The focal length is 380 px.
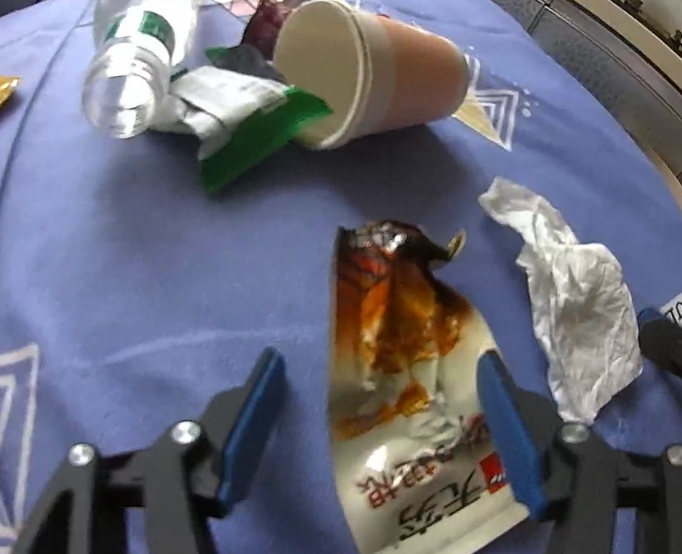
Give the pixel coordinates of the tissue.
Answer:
(571, 303)

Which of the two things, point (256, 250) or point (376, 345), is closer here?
point (376, 345)

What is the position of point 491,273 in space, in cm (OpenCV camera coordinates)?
(7.2, -0.1, 17.4)

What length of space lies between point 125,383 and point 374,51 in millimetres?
155

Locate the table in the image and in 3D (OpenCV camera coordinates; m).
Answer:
[138, 261], at (-0.079, -0.006, 0.135)

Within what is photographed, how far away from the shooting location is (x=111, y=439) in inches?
4.01

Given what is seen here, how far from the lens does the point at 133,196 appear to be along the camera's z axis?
14.7 cm

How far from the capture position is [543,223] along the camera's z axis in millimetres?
165

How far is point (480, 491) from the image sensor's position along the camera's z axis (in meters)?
0.108

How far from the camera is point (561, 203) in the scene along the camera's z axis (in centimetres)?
21.9

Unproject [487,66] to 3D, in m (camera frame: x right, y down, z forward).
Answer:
(0.119, -0.178, 0.270)

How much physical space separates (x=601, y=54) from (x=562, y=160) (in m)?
0.460

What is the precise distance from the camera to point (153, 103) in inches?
5.58

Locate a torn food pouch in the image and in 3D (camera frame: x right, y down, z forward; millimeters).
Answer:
(410,403), at (22, 41, 117)

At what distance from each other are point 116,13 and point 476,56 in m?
0.288

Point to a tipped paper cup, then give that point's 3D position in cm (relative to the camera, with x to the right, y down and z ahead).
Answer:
(367,69), at (0.9, -8.3, 13.7)

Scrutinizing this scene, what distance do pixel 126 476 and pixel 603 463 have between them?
10.2cm

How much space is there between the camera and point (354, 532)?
0.340 feet

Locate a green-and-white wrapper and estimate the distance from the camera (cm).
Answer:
(249, 124), 15.4 cm

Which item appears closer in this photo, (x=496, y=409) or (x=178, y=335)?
(x=496, y=409)

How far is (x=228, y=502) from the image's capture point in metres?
0.065

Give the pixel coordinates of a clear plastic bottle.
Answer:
[145,31]

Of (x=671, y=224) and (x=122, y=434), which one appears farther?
(x=671, y=224)
